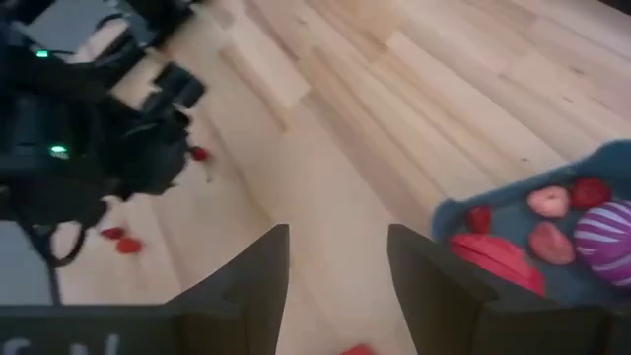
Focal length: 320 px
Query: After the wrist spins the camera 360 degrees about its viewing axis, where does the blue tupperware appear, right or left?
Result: Right
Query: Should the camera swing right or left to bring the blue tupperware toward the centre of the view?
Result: Right
